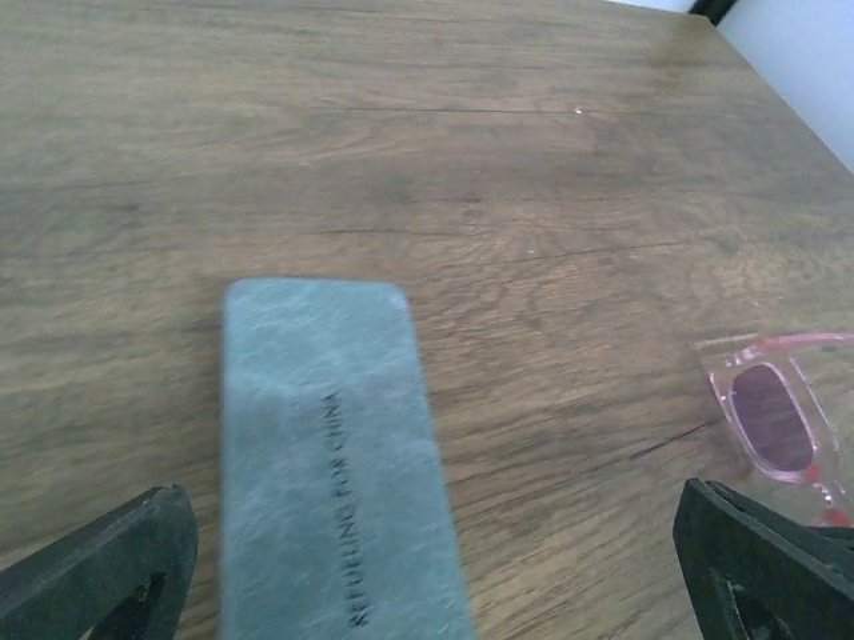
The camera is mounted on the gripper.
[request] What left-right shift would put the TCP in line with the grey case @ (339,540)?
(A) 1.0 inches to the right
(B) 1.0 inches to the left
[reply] B
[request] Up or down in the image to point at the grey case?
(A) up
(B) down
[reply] B
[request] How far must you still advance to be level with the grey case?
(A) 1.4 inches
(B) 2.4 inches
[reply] A
